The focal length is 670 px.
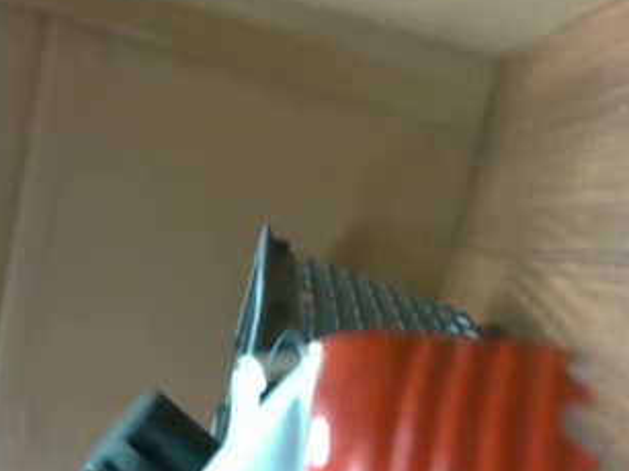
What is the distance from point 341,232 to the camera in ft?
3.13

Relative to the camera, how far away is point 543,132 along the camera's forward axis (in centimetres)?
73.1

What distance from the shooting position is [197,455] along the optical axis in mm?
368

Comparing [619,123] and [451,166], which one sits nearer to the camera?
[619,123]

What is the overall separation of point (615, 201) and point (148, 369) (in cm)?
68.2

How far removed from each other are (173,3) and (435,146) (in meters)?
0.41

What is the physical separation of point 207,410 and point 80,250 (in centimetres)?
29.5

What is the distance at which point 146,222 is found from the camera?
0.95 metres

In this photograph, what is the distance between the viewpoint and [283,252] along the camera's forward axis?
689 mm

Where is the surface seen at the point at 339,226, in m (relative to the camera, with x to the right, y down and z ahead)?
(0.036, -0.013, 0.954)

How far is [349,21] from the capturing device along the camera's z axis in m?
0.91

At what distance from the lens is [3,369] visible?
960 mm

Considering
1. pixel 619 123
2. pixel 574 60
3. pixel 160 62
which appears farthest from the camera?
pixel 160 62

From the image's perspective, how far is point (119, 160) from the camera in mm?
937

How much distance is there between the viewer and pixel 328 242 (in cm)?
95.6

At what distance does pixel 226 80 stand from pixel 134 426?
642mm

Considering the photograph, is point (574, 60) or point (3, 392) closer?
point (574, 60)

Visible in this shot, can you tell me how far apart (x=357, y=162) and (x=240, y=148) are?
166 mm

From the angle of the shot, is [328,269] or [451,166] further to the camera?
[451,166]

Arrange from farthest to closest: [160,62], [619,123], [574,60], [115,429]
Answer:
[160,62], [574,60], [619,123], [115,429]

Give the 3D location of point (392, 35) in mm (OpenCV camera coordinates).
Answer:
(109, -277, 920)

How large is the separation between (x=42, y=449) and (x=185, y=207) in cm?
41.5

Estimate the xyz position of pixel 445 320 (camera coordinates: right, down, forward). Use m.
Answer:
(0.136, 0.088, 0.683)
